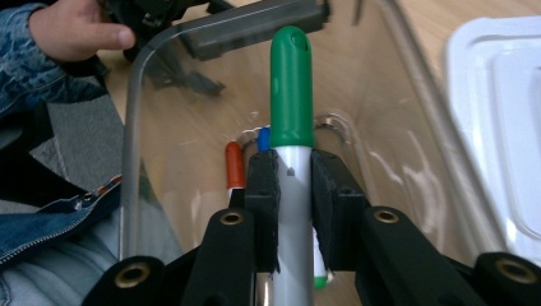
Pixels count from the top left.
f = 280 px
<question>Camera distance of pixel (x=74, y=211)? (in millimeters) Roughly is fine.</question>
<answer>From where the picture was taken, pixel (x=74, y=211) is about 344 mm away.</answer>
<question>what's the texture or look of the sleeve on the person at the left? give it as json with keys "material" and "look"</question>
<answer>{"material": "denim", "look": "faded blue, mottled wash"}</answer>
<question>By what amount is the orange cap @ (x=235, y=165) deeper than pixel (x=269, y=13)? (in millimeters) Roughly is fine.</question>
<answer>From the camera, the orange cap @ (x=235, y=165) is more distant than pixel (x=269, y=13) by 86 mm.</answer>
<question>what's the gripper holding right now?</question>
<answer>a white marker with a green cap</answer>
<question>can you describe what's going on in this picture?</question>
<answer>a black gripper is reaching over a clear plastic container on a wooden table, with a few colored-cap markers in view. a person in denim is at the left with a hand by some black equipment, and a white plastic lid or tray sits off to the right.</answer>
